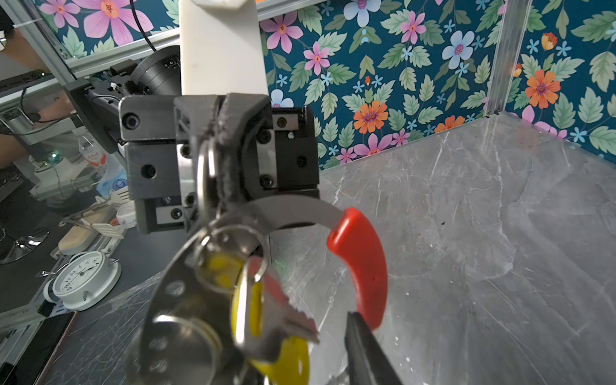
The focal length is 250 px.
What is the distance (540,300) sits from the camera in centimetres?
37.7

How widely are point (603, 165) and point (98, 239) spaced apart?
3.894 feet

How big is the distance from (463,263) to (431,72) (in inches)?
19.52

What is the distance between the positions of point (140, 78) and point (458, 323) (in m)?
0.474

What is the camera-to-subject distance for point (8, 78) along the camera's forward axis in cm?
56.8

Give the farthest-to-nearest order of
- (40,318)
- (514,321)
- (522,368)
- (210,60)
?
(40,318), (514,321), (522,368), (210,60)

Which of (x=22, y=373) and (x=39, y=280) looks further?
(x=39, y=280)

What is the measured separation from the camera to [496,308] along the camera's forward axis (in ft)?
1.259

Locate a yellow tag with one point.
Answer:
(286, 369)

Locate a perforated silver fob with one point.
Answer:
(177, 338)

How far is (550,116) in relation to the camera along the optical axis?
63.0 centimetres

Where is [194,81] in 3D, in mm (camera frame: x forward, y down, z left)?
(130, -55, 59)

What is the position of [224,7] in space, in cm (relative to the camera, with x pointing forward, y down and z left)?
(11.8, -8.4, 4.0)

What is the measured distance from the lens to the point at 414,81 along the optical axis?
696 millimetres

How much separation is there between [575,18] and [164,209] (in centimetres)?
82.0

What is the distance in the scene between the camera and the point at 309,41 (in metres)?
0.586

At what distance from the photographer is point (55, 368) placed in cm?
46.9

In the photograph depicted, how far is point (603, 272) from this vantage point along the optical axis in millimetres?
384

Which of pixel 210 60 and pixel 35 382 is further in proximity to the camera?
pixel 35 382

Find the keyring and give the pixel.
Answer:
(302, 213)
